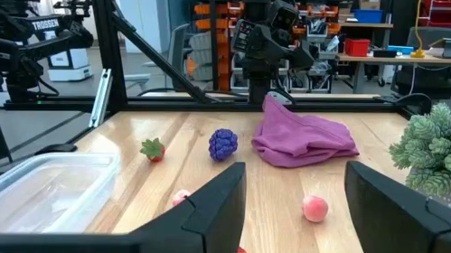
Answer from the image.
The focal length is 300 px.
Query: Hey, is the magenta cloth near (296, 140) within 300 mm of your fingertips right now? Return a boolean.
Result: false
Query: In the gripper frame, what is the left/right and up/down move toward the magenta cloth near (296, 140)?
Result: right: 39 mm / down: 158 mm
